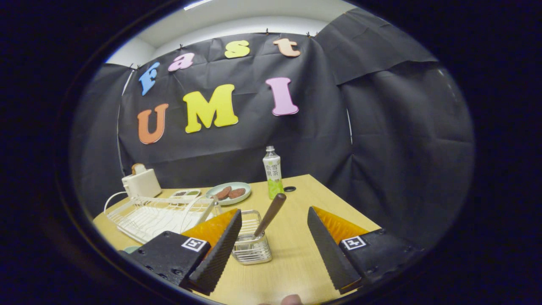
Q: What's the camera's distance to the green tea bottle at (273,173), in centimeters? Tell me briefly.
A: About 45.5 cm from the camera.
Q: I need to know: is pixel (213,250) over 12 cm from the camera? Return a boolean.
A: False
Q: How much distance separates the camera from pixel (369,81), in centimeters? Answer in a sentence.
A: Its depth is about 52.3 cm.
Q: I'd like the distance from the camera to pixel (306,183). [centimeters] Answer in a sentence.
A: It's about 59.3 cm away.
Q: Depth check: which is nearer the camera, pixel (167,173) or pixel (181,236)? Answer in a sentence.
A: That would be pixel (181,236).
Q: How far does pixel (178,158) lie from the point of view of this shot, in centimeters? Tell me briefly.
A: 70.4 cm or so.
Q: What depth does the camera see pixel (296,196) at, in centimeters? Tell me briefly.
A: Estimated at 47.7 cm.
